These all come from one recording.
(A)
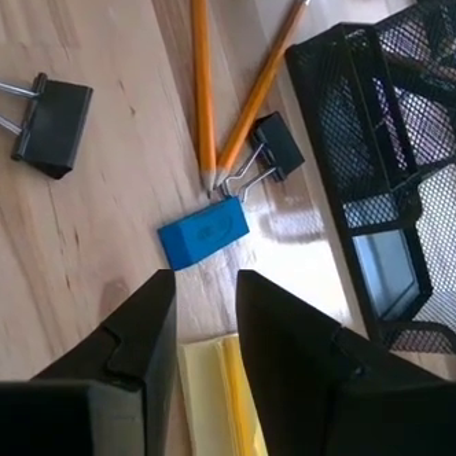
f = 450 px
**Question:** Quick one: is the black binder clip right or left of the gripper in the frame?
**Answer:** left

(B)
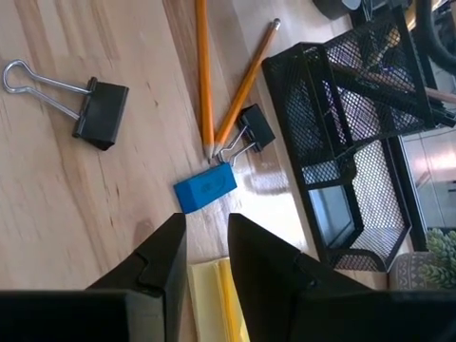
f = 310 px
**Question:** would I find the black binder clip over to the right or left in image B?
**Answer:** left

